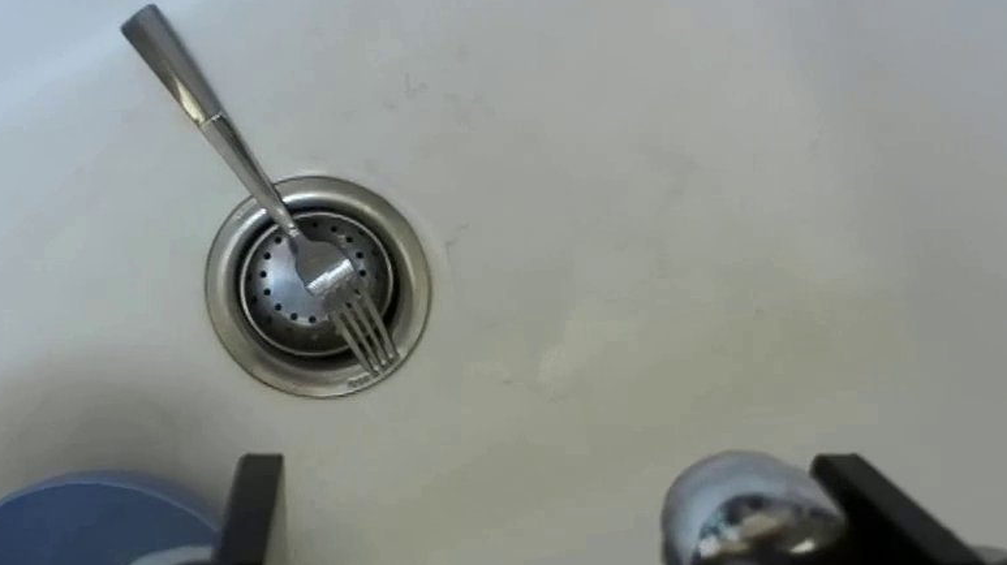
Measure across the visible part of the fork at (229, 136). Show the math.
Physical size ≈ 20.8 cm
Edges: (139, 10), (393, 364)
Size in pixels = √((393 − 139)² + (364 − 10)²) = 436 px
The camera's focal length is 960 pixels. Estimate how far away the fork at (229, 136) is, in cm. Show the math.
Distance = focal length × physical size ÷ size in pixels = 960 × 20.8 ÷ 436 = 45.8 cm
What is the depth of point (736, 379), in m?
0.478
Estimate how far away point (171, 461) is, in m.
0.509
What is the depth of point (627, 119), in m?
0.450
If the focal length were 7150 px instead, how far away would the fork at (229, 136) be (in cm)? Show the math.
Distance = focal length × physical size ÷ size in pixels = 7150 × 20.8 ÷ 436 = 341.1 cm
